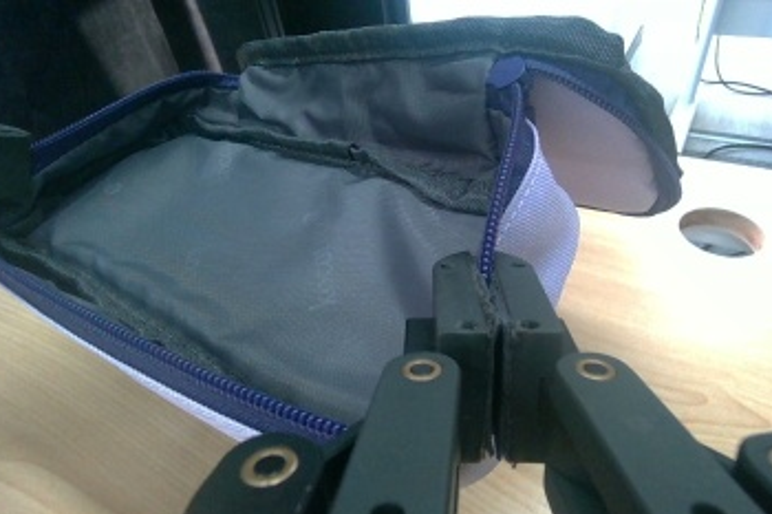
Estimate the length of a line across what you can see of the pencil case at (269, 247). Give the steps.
Real span ≈ 20.1 cm
Edges: (43, 313), (670, 132)
Span in the image = √((670 − 43)² + (313 − 132)²) = 653 px
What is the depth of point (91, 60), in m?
1.091
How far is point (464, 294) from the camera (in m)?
0.091
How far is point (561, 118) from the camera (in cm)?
17.1
